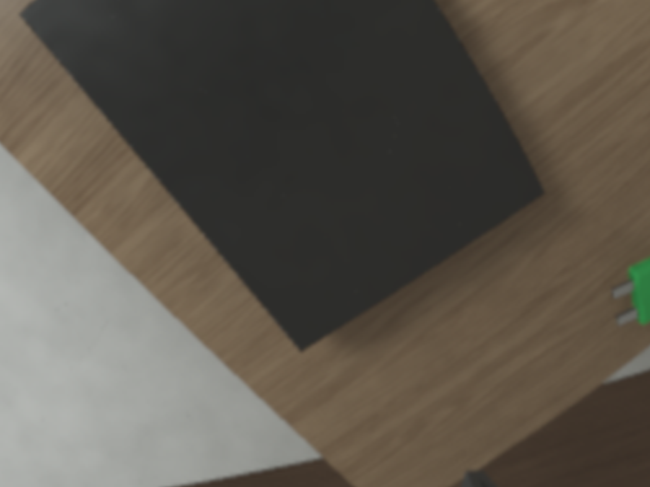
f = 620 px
pixel [156, 37] camera distance ... 10.3 in
the box at [288, 84] camera distance ... 10.9 in
pixel [94, 265] camera distance ... 13.5 in
the plug at [648, 291] camera distance ... 14.6 in
pixel [374, 260] camera distance ... 12.3 in
pixel [604, 426] camera distance ... 50.7 in
